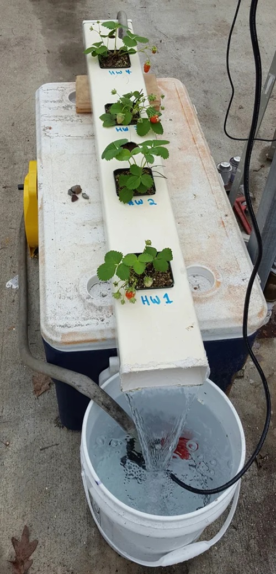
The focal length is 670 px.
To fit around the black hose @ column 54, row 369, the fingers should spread 0.04 meters.
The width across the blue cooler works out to 0.42 meters.
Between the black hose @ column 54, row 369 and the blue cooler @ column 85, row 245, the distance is 0.26 meters.
